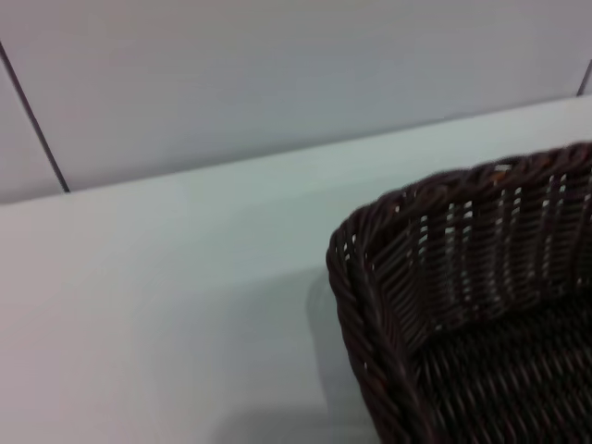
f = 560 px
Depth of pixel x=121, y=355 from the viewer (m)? Approximately 0.320 m.
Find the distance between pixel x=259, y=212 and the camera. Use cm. Approximately 39.0 cm.
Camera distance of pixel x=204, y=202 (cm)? Approximately 40.0 cm.
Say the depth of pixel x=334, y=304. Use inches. Approximately 13.2 in.
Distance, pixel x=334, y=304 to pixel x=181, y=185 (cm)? Approximately 15.2 cm.
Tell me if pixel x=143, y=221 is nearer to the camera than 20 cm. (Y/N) N.
